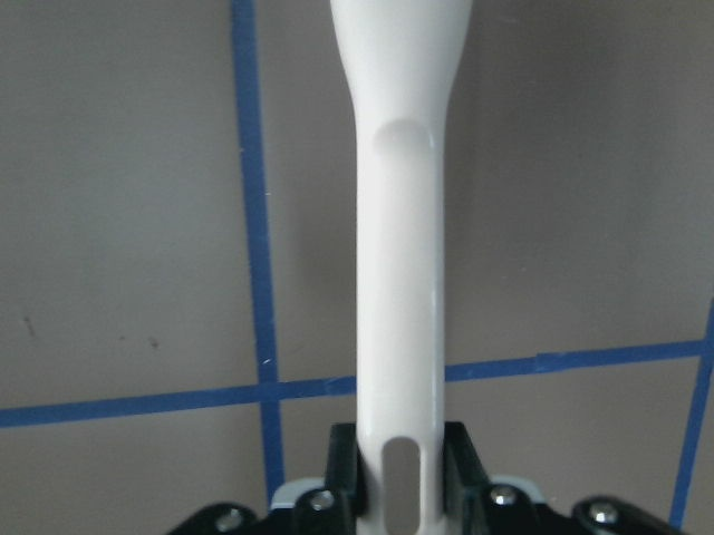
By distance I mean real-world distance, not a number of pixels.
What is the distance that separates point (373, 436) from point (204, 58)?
0.538 ft

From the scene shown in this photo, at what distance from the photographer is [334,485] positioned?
0.396ft

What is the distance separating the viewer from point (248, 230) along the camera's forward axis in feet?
0.771

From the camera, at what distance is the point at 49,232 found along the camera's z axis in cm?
22.5

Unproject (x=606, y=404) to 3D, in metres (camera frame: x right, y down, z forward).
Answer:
(0.135, 0.078, 0.286)

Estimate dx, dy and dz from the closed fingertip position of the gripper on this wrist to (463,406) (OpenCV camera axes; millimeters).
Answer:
(42, 16, 115)

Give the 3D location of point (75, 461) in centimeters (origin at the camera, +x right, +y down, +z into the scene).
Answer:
(-14.7, 10.1, 26.2)

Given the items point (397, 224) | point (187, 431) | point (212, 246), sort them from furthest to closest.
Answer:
point (187, 431)
point (212, 246)
point (397, 224)

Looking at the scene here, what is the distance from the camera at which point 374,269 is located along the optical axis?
0.454 feet

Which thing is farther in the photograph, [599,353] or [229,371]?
[599,353]

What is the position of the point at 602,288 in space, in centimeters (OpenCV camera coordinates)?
(12.3, 1.2, 26.6)

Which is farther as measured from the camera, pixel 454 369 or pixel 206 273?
pixel 454 369

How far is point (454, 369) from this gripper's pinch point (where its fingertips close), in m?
0.114

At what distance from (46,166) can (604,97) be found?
24.7 centimetres

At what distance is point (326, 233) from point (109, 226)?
95 millimetres

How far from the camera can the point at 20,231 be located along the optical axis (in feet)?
0.732

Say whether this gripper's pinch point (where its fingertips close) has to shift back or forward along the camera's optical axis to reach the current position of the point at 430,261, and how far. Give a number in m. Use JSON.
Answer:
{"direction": "back", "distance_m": 0.023}

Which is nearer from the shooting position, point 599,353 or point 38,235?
point 38,235

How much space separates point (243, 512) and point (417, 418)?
49 mm

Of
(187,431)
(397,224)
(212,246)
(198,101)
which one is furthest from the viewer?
(187,431)

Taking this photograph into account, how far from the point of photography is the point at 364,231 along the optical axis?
0.142 m

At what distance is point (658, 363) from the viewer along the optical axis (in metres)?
0.283

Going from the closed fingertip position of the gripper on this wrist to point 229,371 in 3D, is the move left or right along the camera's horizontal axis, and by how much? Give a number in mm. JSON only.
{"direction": "left", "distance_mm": 77}

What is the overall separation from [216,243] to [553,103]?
166 millimetres

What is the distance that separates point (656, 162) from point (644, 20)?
0.065 metres

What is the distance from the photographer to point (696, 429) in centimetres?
30.0

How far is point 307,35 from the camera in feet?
0.696
